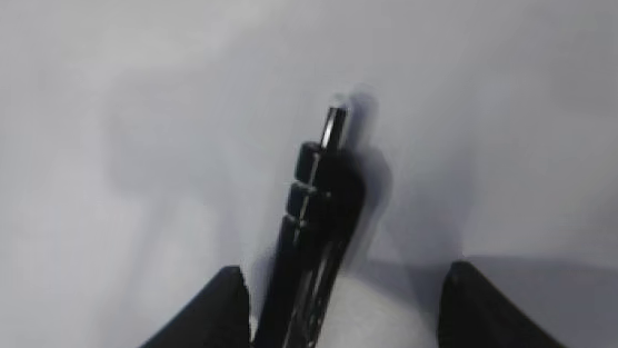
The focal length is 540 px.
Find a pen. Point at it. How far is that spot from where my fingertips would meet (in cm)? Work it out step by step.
Where the fingertips would meet: pixel (342, 280), depth ~ 12.1 cm
Pen: pixel (327, 194), depth ~ 11.4 cm
Ahead = object depth - fingertip depth = 11.4 - 12.1 = -0.7 cm
Right of the fingertips ~ -0.3 cm
Down from the fingertips ~ -2.0 cm
Distance = sqrt(ahead**2 + right**2 + down**2) = sqrt((-0.7)**2 + (-0.3)**2 + (-2.0)**2) = 2.1 cm
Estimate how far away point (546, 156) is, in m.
0.114
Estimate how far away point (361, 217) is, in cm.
12.2
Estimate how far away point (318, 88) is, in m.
0.119
